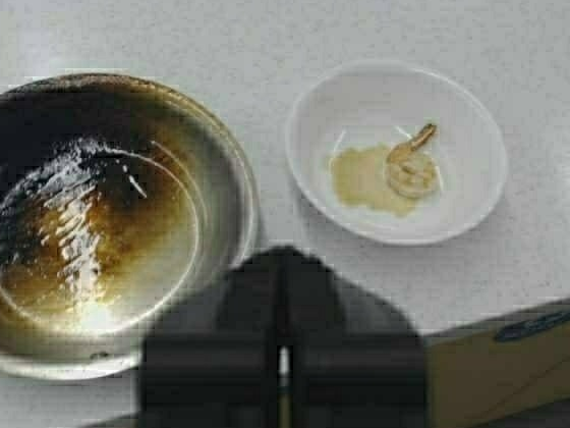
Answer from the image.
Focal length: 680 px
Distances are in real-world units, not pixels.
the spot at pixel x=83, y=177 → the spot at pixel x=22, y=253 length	68 mm
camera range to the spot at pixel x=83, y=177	483 mm
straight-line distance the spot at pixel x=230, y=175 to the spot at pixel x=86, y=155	109 mm
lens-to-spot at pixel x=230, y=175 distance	465 mm
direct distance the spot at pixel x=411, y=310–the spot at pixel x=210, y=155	177 mm
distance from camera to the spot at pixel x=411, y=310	464 mm
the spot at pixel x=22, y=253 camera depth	455 mm
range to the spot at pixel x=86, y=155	489 mm
